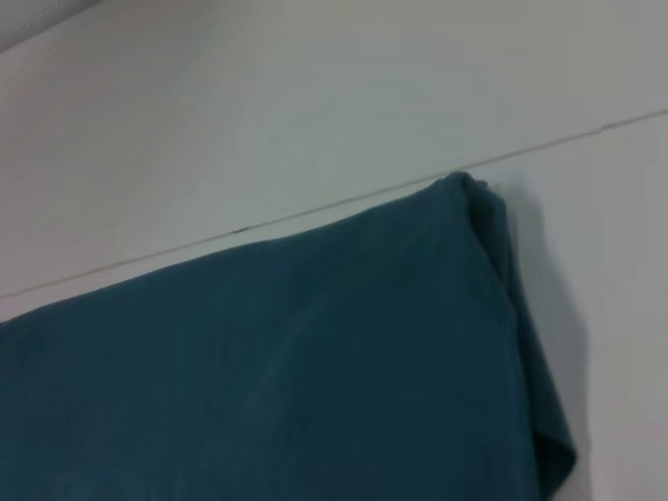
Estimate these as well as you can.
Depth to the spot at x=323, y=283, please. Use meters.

0.376

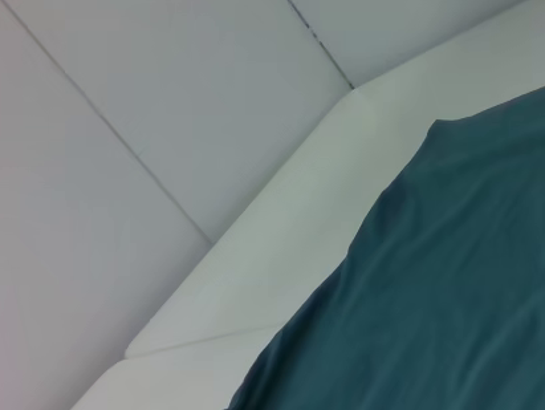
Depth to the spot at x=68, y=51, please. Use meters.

1.039

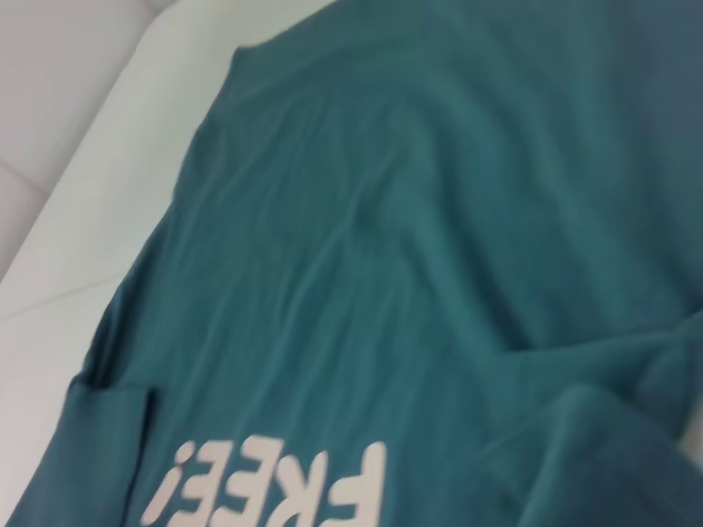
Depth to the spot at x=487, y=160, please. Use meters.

0.392

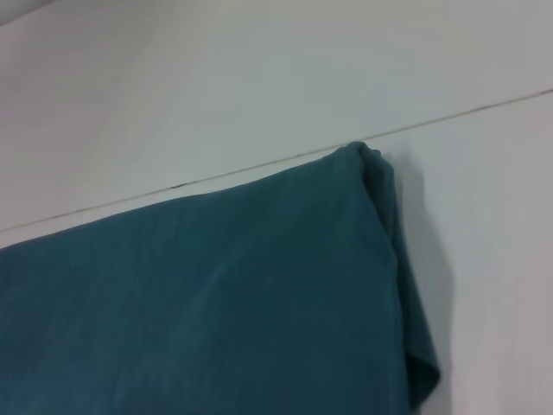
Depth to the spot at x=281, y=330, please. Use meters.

0.309

